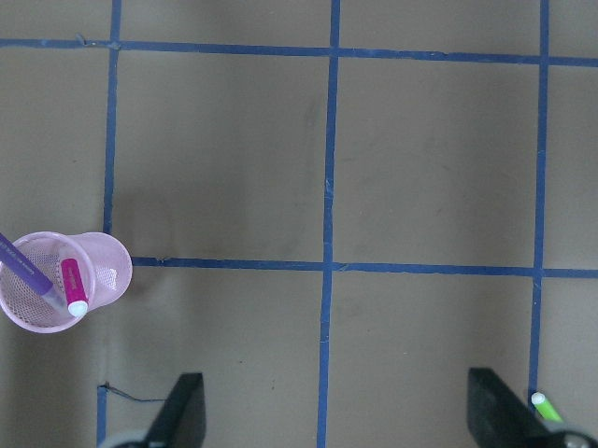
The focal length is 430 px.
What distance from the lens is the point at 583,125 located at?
0.49 m

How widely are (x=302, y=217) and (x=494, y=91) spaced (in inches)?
10.18

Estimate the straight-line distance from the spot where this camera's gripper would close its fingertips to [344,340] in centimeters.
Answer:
33.8

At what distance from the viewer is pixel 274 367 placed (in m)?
0.49

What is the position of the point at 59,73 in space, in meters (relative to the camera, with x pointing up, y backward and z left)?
(0.167, -0.479, 0.267)

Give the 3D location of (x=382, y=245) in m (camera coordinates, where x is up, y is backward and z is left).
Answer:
(-0.025, -0.487, -0.091)

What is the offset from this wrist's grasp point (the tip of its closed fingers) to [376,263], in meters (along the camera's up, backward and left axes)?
(0.013, -0.327, -0.072)

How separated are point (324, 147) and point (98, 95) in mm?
257

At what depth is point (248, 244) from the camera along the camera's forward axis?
485 millimetres

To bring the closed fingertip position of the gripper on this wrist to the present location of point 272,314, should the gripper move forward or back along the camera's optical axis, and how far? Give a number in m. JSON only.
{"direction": "forward", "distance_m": 0.326}

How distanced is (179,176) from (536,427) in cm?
43.3

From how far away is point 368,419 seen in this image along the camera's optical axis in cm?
48.9

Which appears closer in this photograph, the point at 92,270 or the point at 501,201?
the point at 92,270

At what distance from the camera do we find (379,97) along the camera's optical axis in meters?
0.48

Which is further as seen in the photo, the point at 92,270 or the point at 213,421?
the point at 213,421

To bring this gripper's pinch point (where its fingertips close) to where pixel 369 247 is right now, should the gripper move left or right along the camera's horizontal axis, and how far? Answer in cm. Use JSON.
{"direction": "right", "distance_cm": 6.5}

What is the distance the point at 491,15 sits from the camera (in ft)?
1.59

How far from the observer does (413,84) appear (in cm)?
48.6

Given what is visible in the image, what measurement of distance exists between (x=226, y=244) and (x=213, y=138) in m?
0.12

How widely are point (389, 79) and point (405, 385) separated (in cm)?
34.4

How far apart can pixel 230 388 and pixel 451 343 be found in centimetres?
25.4

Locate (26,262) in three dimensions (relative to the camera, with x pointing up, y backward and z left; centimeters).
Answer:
(-3.1, -34.7, 22.0)

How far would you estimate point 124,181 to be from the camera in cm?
48.2

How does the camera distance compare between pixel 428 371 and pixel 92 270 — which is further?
pixel 428 371

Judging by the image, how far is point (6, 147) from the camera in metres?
0.48
